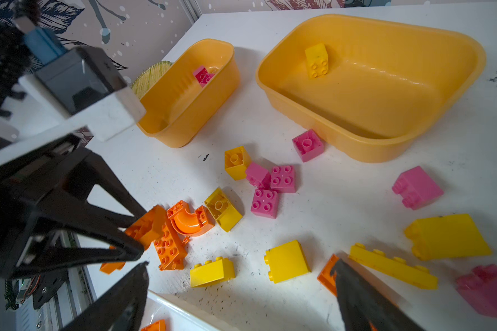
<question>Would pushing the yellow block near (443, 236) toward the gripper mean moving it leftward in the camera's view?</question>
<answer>Yes</answer>
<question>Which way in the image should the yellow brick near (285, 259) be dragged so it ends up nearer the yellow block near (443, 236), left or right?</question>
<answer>Right</answer>
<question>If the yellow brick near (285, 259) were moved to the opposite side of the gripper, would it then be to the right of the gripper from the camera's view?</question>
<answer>No</answer>
